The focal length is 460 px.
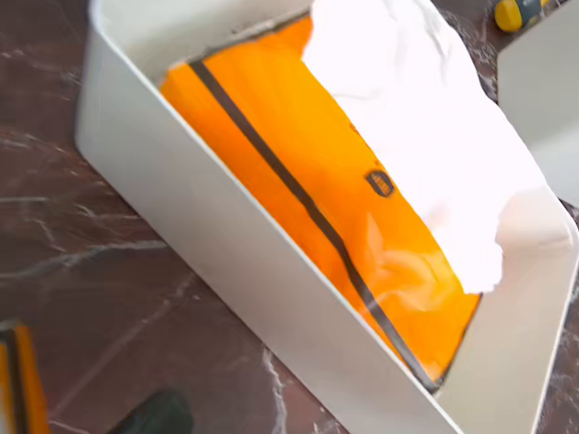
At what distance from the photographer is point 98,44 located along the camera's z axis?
0.14 meters

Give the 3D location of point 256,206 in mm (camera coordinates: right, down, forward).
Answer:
(-9, -4, 148)

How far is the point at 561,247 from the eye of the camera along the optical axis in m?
0.23

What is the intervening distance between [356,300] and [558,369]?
0.24 metres

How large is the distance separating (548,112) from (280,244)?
267 mm

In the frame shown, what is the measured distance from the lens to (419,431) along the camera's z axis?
181 millimetres

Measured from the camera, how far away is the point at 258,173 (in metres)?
0.17

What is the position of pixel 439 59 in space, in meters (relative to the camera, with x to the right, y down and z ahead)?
(0.064, -0.063, 0.182)

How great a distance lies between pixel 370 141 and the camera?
0.18 m

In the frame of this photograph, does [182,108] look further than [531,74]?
No

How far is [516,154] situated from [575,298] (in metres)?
0.23

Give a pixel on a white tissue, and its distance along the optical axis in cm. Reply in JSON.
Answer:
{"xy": [412, 93], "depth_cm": 18.5}

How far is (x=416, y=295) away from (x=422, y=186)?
0.04 meters

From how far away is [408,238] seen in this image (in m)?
0.18

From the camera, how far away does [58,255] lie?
21.5cm

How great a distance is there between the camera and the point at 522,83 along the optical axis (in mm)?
344

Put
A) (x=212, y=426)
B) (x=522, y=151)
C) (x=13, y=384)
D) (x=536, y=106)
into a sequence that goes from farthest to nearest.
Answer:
1. (x=536, y=106)
2. (x=212, y=426)
3. (x=522, y=151)
4. (x=13, y=384)

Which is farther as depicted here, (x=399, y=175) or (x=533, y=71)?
(x=533, y=71)
